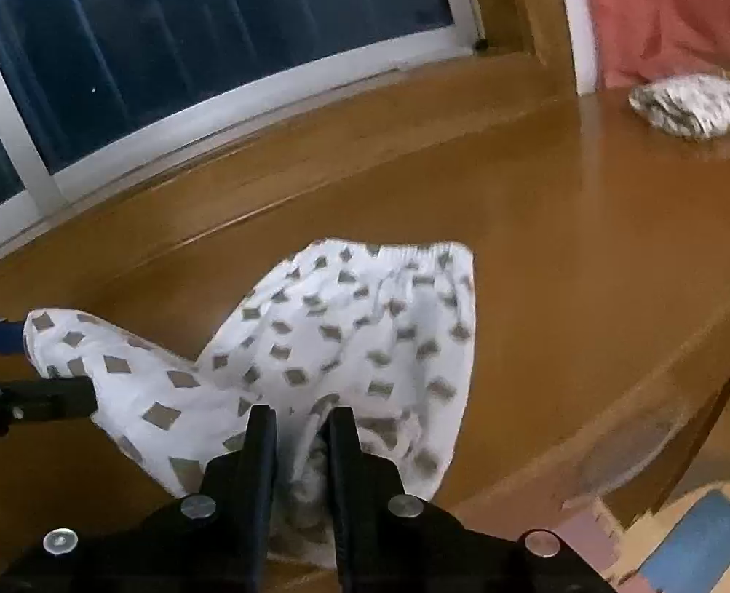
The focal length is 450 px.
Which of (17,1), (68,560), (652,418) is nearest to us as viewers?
(68,560)

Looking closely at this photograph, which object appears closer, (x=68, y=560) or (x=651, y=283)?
(x=68, y=560)

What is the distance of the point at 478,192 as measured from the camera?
45.2cm

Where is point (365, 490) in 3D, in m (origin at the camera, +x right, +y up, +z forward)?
(0.001, -0.041, 0.090)

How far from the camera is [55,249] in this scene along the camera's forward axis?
0.407 m

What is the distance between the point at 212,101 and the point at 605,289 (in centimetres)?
50.0

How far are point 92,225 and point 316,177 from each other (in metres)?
0.264

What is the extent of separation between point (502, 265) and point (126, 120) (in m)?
0.477

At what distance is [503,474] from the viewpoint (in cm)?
22.0

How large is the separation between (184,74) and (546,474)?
573 mm

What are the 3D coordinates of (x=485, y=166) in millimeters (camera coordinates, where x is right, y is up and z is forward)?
(143, 148, 494)

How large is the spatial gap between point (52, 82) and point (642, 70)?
0.965 metres

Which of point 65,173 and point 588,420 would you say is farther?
point 65,173

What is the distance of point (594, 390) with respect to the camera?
0.244 m

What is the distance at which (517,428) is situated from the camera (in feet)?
0.789

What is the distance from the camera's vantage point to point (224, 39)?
0.494 m

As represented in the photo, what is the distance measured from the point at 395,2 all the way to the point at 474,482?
24.97 inches

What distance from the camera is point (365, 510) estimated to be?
83 mm

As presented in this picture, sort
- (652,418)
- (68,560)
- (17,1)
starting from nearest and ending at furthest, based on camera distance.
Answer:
(68,560)
(652,418)
(17,1)

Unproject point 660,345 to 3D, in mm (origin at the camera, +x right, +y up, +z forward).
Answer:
(201, -32, 253)

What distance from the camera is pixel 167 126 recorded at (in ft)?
1.661

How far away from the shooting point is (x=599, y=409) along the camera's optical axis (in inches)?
9.19

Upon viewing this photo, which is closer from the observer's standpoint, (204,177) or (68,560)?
(68,560)
